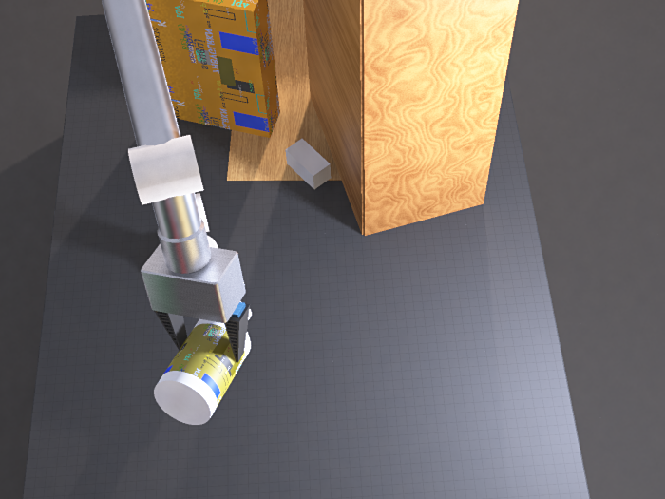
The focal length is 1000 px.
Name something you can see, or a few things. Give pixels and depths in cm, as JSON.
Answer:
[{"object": "box", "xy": [214, 47], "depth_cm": 151.2}, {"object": "bottle", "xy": [199, 374], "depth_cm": 108.7}, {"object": "block", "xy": [308, 163], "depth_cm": 158.9}]

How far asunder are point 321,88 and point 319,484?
1.999 feet

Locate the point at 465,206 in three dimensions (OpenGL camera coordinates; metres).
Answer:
(0.210, 0.067, -1.576)

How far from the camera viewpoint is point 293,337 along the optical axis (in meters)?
1.47

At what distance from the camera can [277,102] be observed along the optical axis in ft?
5.46

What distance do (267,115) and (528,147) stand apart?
3.205 ft

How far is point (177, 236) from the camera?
1015 mm

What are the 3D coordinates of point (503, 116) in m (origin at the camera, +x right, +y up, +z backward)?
(0.287, 0.223, -1.677)

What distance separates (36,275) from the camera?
2258mm

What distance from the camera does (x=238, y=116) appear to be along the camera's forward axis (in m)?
1.64

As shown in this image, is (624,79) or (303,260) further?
(624,79)

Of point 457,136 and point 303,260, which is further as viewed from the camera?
point 303,260

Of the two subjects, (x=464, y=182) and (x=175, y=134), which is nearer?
(x=175, y=134)

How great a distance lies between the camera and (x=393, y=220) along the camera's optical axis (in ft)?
5.08

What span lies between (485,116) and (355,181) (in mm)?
219

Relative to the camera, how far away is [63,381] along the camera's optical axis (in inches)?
56.82

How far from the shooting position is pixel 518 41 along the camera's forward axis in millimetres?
2590

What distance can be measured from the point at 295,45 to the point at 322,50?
315mm
